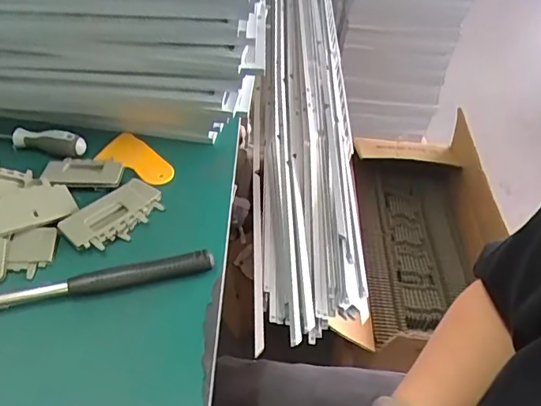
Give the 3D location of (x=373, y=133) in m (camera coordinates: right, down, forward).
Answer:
(0.394, -0.265, 1.927)

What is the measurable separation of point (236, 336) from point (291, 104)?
2.035 ft

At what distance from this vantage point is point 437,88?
1774mm

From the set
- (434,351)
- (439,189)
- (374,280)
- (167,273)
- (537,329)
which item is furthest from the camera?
(439,189)

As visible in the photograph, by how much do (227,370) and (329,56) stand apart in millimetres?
793

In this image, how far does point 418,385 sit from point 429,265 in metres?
0.716

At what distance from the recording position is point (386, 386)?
578 mm

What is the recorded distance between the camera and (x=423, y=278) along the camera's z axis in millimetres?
1058

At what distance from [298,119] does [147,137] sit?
42.9 cm

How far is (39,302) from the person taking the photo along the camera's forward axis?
0.447m

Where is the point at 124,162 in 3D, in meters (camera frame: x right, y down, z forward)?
(-0.171, -0.048, 0.580)

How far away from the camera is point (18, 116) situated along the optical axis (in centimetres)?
60.6

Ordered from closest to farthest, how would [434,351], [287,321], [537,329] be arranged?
1. [537,329]
2. [434,351]
3. [287,321]

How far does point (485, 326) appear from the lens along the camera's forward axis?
1.348ft

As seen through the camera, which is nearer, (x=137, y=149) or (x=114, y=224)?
(x=114, y=224)

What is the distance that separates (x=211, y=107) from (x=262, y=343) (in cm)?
31.1

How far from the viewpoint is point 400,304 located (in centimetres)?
101.3

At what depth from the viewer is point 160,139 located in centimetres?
61.8

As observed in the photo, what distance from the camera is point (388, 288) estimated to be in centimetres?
103.6

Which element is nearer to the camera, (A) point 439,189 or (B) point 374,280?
(B) point 374,280

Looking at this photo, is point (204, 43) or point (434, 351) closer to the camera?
point (434, 351)

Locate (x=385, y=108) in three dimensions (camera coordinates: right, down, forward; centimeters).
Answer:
(41.2, -34.0, 181.1)

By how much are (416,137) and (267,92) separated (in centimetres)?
79.8
